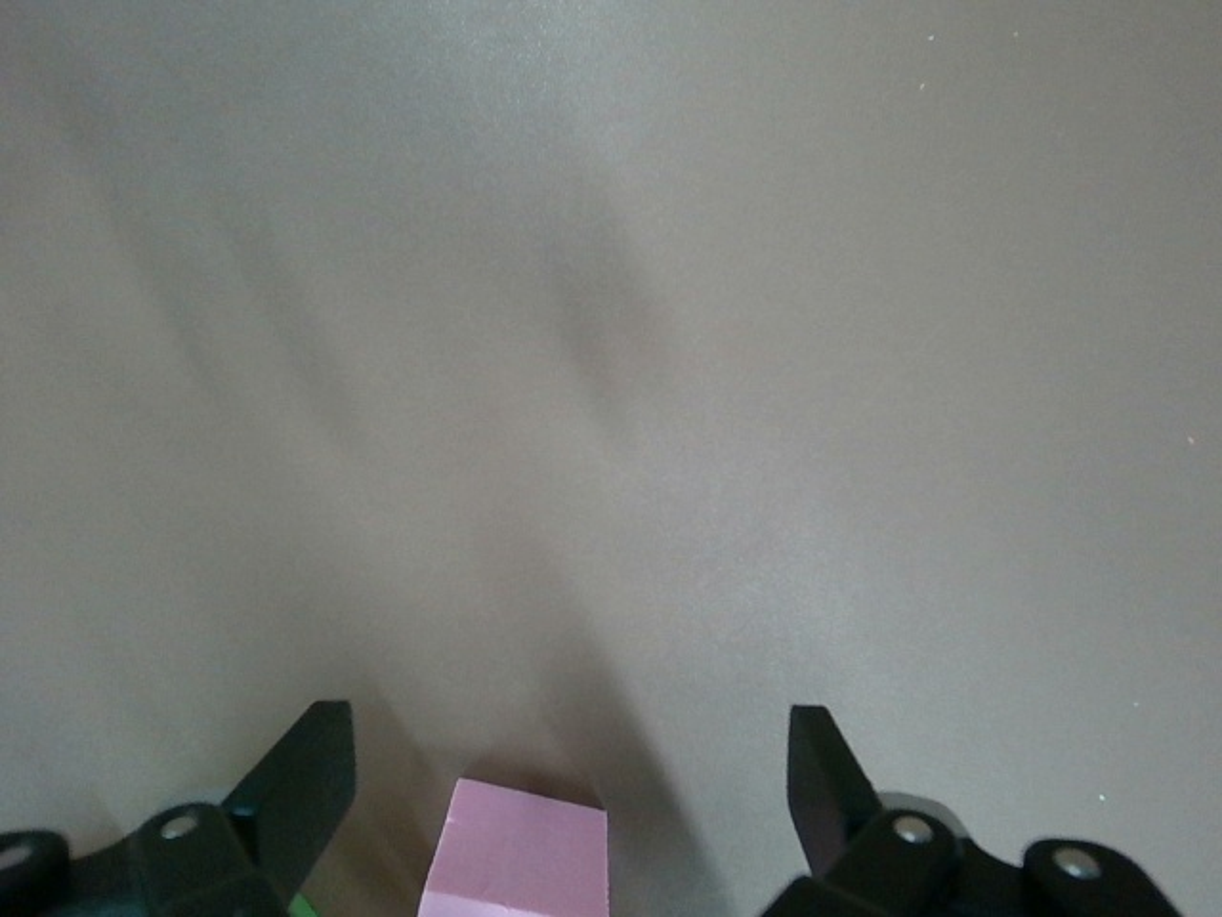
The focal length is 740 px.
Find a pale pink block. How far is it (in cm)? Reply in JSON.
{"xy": [516, 851], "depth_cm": 26.4}
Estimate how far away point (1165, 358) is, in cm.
26.6
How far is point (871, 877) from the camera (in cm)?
9.2
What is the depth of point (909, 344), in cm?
26.3
